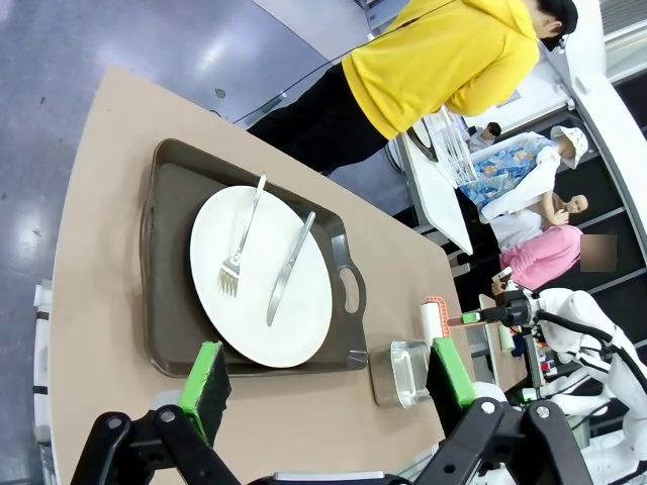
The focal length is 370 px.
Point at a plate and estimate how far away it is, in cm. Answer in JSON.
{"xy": [286, 344], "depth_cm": 47.6}
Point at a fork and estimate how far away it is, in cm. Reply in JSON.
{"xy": [229, 268], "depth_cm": 45.1}
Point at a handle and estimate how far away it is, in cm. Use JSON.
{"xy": [264, 177], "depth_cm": 51.8}
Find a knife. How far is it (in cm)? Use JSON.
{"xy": [284, 275], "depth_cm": 52.3}
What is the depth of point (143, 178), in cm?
40.5
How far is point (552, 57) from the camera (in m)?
4.005
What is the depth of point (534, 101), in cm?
441.9
